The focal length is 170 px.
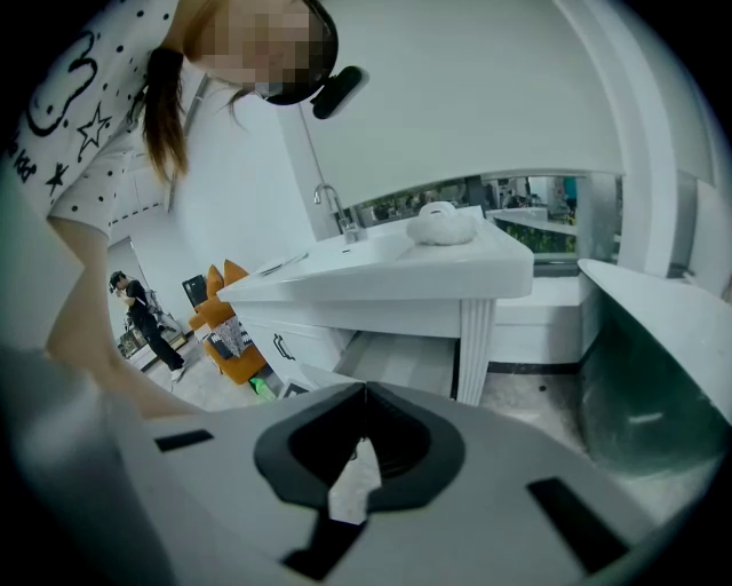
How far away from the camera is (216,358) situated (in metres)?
0.853

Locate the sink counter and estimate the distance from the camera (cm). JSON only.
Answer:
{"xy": [389, 269], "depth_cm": 21.1}

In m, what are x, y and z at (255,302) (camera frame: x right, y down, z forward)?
(-0.387, 0.029, 0.532)

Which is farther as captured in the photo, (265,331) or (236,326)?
(236,326)

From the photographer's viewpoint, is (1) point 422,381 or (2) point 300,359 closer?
(1) point 422,381

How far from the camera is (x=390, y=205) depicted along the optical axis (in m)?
1.327

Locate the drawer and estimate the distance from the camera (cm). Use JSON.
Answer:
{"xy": [403, 361], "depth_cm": 40.9}

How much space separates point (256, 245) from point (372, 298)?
1316mm

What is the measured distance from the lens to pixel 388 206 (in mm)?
1338

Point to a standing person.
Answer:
[143, 322]

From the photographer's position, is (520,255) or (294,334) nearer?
(520,255)

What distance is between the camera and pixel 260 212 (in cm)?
97.5

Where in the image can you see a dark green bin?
[652, 402]

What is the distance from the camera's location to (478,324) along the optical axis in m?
0.225

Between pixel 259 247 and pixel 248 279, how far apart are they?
592 mm

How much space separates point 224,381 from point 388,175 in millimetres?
2055

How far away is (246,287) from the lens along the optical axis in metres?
0.440

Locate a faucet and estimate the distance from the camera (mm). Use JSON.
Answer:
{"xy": [350, 232], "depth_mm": 698}

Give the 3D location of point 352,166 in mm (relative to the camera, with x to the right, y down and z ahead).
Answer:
(-78, -656, 765)

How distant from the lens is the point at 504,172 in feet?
1.674

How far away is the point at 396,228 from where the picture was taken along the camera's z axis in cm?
64.9

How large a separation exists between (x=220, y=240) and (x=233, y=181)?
2.689 ft
